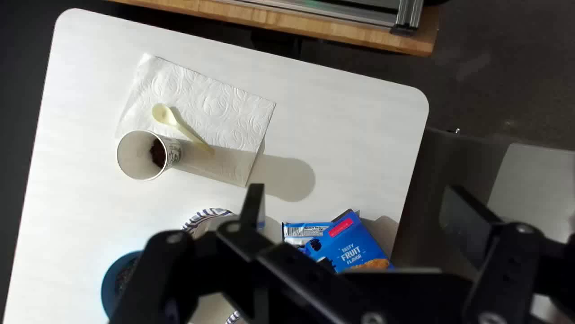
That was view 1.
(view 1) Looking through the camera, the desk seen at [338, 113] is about 65.2 centimeters away.
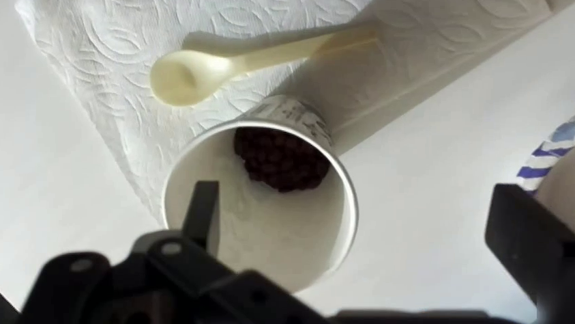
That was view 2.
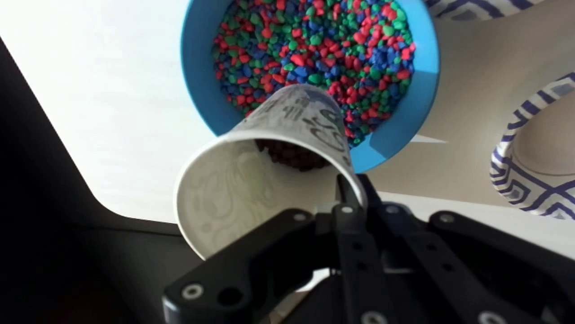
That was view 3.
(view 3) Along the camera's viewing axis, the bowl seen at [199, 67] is 24.4 centimeters out.
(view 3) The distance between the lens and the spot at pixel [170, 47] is 30.4 centimeters.
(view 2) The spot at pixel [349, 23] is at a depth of 30.3 centimeters.
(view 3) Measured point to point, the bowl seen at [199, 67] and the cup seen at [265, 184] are 10.0 centimeters apart.
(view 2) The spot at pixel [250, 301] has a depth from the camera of 9.0 centimeters.
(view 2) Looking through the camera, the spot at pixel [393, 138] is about 32.5 centimeters away.
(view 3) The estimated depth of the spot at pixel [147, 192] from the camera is 44.6 centimeters.
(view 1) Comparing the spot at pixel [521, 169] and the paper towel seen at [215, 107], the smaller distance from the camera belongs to the paper towel seen at [215, 107].
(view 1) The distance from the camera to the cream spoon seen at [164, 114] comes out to 66.1 centimeters.
